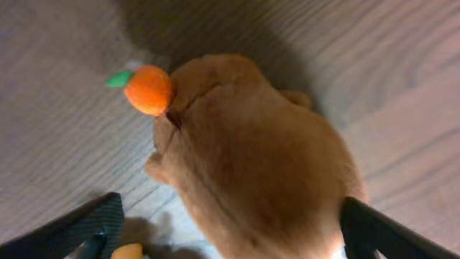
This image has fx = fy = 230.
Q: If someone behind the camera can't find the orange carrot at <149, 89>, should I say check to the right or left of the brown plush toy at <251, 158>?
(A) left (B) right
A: (A) left
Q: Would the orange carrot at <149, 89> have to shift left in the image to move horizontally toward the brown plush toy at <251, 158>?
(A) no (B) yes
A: (A) no
